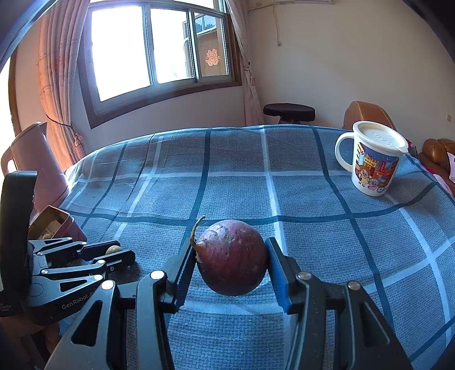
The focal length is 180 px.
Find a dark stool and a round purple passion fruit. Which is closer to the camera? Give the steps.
Dark stool: pixel (289, 111), depth: about 160.6 cm
Round purple passion fruit: pixel (232, 256), depth: about 9.0 cm
Compare the depths: 9.0 < 160.6
Closer: round purple passion fruit
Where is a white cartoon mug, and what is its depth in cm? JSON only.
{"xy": [372, 162], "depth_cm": 18.0}
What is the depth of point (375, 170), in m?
0.183
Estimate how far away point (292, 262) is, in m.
0.087
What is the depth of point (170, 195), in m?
0.258
